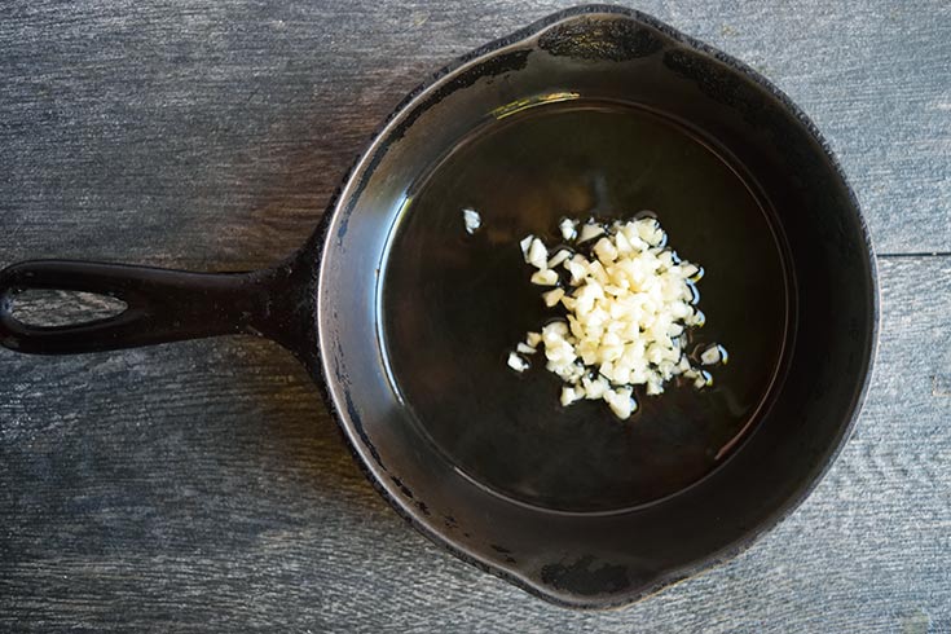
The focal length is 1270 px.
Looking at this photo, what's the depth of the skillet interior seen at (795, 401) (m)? 0.458 m
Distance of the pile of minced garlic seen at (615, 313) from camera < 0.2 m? no
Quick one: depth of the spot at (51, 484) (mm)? 477 mm
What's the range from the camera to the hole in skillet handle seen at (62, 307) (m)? 0.473 m
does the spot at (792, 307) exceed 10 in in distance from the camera yes
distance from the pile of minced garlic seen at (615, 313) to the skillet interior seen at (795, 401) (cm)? 7.5 cm
